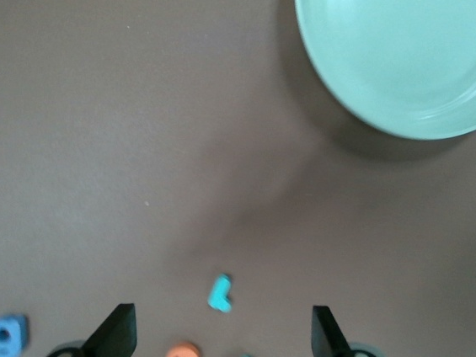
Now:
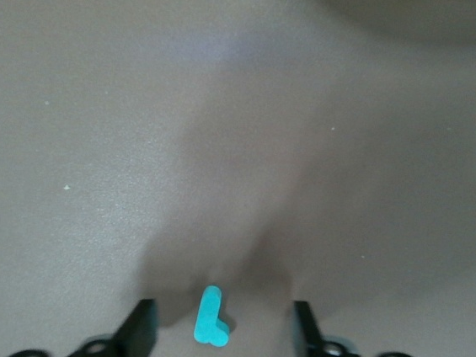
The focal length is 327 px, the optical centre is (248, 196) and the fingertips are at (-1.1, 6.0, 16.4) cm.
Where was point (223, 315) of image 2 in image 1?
[229, 294]
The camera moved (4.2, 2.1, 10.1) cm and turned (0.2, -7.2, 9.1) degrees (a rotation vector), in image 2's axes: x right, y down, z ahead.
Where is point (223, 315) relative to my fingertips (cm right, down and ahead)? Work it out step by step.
In image 1: (229, 294)
Lens distortion: small
Corrected for the turn = (229, 294) rotated by (-0.2, 7.2, -9.1) degrees = (286, 294)
Parallax in x = 286 − 223 = 63 px
Pixels from centre = 286 − 248 = 38 px
Depth = (focal length × move right − pixels from centre × move ahead) / parallax = (327 × 4.2 − 38 × 10.1) / 63 = (1373.4 − 383.8) / 63 = 989.6 / 63 = 15.7 cm
Right of the camera = (x − centre x) × depth / focal length = (223 − 248) × 15.7 / 327 = -1.2 cm
Down from the camera = (y − centre y) × depth / focal length = (315 − 196) × 15.7 / 327 = 5.7 cm
From the fingertips = (right, down, depth) − fingertips = (-1.2, 5.7, 15.7) − (-1.1, 6.0, 16.4) = (-0.1, -0.3, -0.7) cm
Between the fingers? yes
